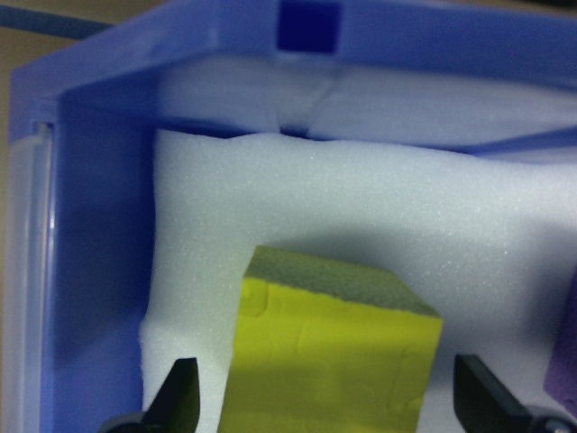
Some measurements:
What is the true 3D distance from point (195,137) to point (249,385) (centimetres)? 10.3 cm.
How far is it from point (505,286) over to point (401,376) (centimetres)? 8.8 cm.
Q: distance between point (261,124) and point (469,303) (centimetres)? 11.9 cm.
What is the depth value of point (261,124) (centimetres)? 15.0 cm.
